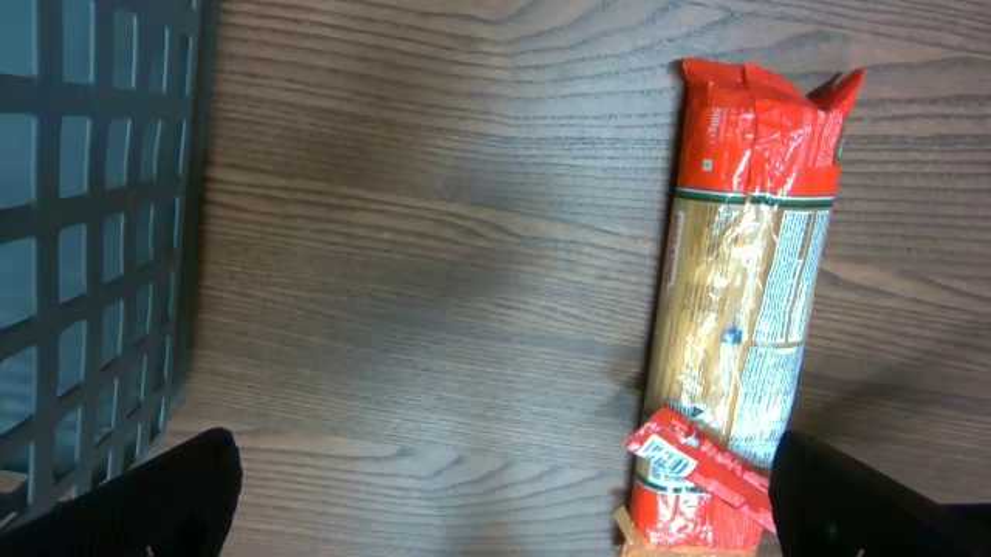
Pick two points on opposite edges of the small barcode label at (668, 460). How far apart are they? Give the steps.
Real size ≈ 3.1 cm
Endpoints: (644, 444), (688, 473)
Size in pixels = √((688 − 644)² + (473 − 444)²) = 53 px
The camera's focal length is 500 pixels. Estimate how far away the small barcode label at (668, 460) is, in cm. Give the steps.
Distance from the camera = focal length × real size ÷ size in pixels = 500 × 3.1 ÷ 53 = 29.2 cm
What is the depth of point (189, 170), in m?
0.259
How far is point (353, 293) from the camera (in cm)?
29.9
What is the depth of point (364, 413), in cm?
32.0
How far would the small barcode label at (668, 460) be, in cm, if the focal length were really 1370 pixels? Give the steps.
Distance from the camera = focal length × real size ÷ size in pixels = 1370 × 3.1 ÷ 53 = 80.1 cm
